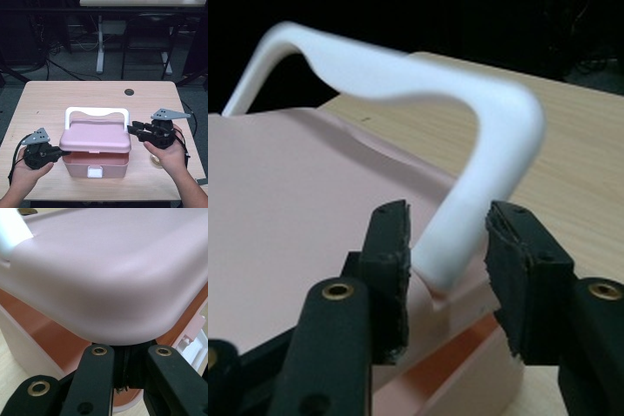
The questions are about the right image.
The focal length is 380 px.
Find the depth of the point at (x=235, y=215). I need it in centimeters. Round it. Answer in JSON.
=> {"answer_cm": 16}
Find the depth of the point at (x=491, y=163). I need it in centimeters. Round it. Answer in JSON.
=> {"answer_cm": 12}
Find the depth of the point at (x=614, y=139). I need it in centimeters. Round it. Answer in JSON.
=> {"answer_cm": 44}
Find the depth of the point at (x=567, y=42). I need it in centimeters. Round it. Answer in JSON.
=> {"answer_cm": 181}
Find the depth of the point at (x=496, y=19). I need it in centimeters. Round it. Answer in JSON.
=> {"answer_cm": 144}
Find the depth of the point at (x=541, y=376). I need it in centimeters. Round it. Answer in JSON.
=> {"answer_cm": 27}
